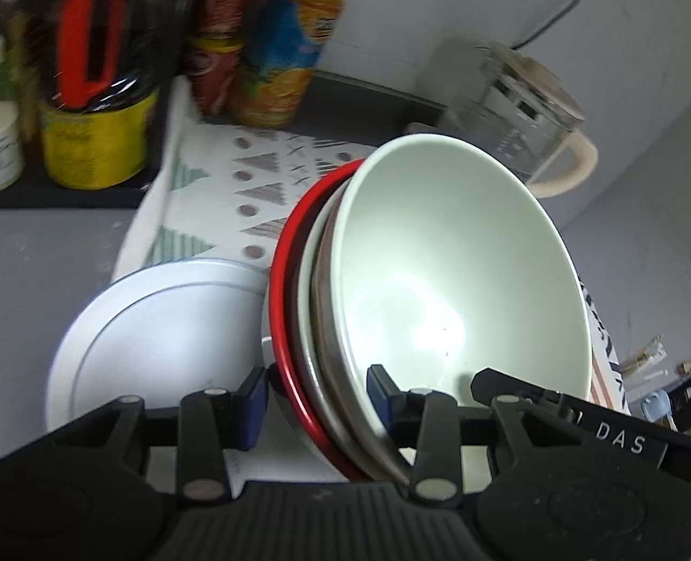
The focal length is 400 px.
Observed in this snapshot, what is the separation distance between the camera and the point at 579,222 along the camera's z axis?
1.066 meters

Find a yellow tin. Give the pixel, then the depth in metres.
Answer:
(96, 143), 0.232 metres

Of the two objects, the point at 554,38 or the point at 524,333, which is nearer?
the point at 524,333

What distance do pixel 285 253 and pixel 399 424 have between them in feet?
0.224

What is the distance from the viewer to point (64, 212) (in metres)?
0.271

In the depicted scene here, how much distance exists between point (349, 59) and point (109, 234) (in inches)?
14.65

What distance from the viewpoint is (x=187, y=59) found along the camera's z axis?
0.337m

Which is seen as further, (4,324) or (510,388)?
(4,324)

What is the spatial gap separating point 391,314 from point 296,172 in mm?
256

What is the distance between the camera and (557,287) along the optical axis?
18.7 cm

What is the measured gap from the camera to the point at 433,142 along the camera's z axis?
6.16 inches

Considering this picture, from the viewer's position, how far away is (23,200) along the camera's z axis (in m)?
0.246

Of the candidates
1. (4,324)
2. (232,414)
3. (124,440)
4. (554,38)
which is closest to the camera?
(124,440)

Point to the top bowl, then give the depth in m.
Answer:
[459, 271], 0.210 m

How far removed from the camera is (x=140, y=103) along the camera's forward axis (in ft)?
0.773

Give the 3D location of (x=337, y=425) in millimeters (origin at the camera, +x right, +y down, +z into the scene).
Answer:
(-2, 44, 115)

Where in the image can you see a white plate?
(155,340)

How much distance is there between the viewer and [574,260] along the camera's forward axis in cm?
109.2

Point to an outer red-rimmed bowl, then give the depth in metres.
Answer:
(280, 297), 0.130 metres

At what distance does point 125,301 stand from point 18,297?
10.5 centimetres

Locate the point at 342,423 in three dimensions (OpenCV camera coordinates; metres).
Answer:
(0.000, 0.043, 0.115)
